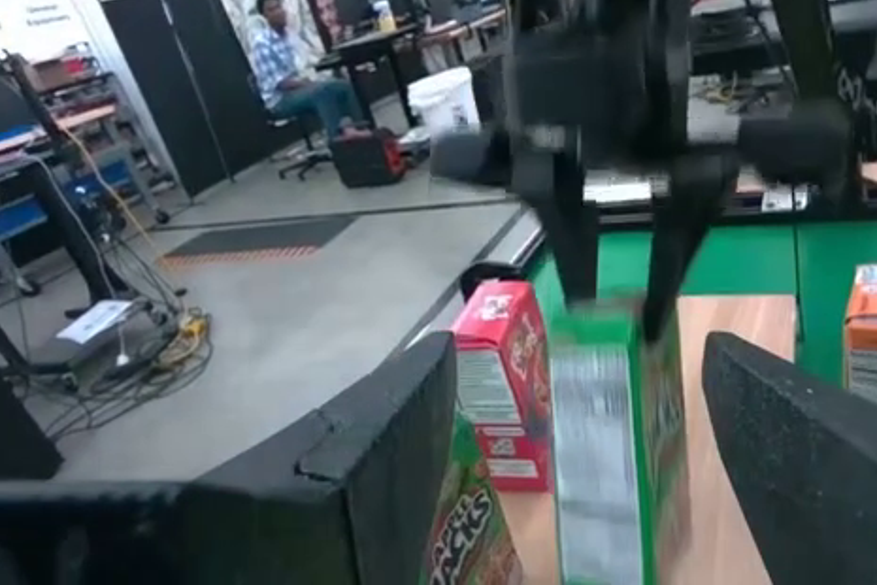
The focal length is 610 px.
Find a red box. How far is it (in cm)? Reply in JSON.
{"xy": [496, 327], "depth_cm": 36.8}
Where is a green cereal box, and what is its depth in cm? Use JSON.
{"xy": [615, 374], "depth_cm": 24.8}
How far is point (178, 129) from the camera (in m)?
5.153
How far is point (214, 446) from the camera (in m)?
2.135
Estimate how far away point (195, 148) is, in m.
5.288
